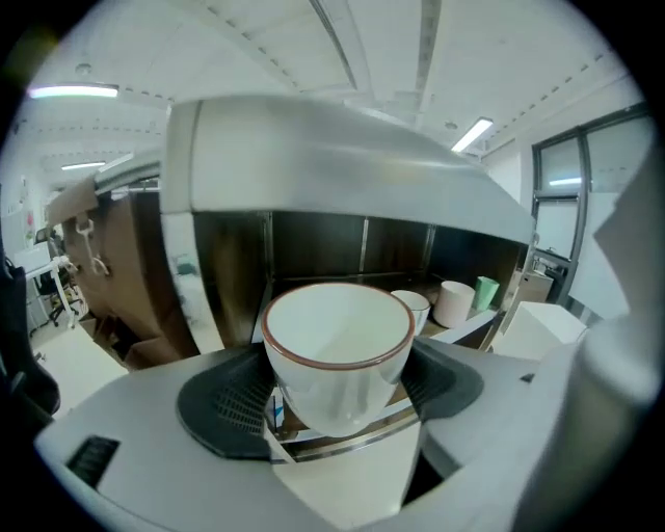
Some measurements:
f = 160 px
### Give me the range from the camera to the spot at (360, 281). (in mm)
583 mm

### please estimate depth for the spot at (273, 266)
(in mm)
539 mm

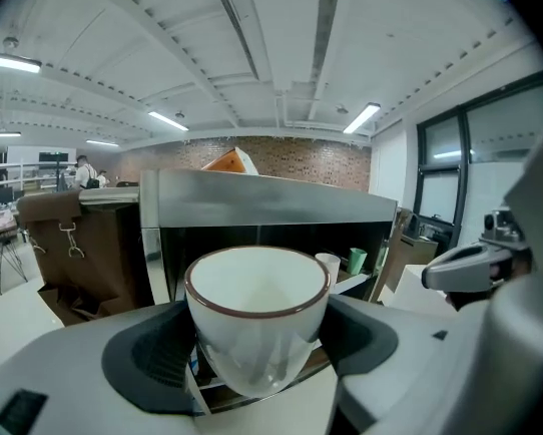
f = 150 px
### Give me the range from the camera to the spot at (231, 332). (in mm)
67 mm

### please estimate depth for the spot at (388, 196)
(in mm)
2820 mm

